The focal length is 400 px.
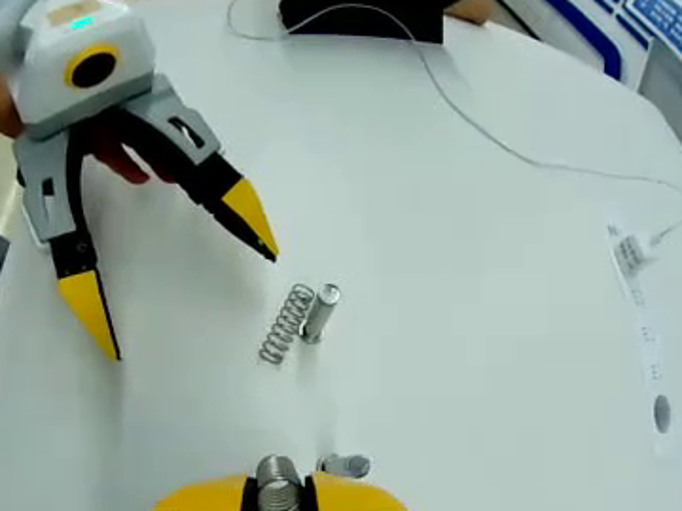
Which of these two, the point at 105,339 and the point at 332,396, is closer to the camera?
the point at 105,339

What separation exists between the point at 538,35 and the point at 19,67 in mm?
3382

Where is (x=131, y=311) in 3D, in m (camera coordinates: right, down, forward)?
(-0.132, 0.034, 0.227)

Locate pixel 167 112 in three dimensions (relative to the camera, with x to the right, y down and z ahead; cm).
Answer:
(-9.5, -8.3, 20.1)

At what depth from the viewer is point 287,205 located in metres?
0.297

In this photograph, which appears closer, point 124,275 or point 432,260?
point 124,275

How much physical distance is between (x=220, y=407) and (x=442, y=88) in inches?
16.41

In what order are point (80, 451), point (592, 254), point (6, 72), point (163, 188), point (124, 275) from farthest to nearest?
1. point (592, 254)
2. point (163, 188)
3. point (124, 275)
4. point (80, 451)
5. point (6, 72)

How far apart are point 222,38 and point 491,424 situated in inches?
18.56

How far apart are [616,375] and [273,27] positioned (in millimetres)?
536

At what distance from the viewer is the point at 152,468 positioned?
183 mm

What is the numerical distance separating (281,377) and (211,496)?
154 mm

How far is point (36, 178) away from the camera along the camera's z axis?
0.519 ft

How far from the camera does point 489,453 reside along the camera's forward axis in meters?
0.234

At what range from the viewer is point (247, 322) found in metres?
0.243

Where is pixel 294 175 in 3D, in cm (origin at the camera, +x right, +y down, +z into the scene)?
(-3.6, -6.5, 31.4)

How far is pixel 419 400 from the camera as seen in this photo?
0.243 m

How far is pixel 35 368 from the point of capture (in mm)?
190

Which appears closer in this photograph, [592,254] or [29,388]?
[29,388]

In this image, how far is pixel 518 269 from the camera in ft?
1.050

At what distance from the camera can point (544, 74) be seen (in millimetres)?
564

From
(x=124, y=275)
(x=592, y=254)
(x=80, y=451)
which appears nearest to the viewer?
(x=80, y=451)

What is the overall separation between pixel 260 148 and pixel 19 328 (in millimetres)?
234
